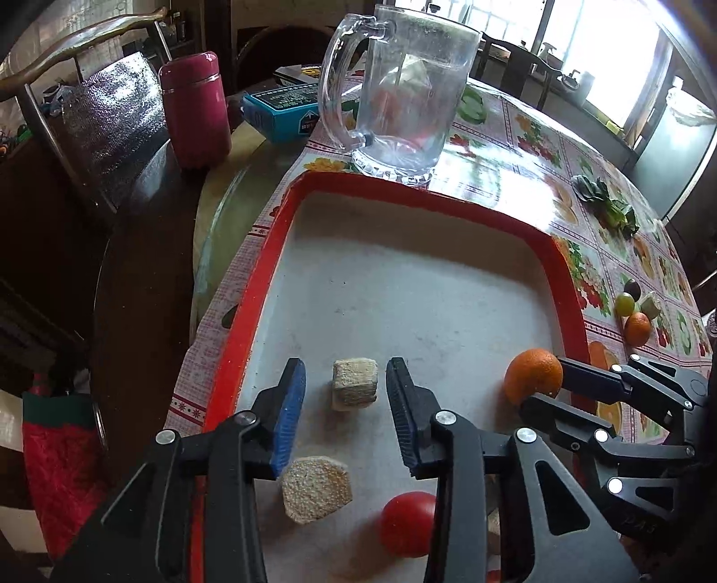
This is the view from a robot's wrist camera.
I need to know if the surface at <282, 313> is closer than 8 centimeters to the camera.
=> No.
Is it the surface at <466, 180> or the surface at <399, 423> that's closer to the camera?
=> The surface at <399, 423>.
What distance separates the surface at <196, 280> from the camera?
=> 16.2 centimeters.
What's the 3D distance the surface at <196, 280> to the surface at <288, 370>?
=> 10.1 centimeters.
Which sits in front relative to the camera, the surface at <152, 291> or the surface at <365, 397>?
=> The surface at <365, 397>.
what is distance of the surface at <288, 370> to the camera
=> 10.6 centimeters.
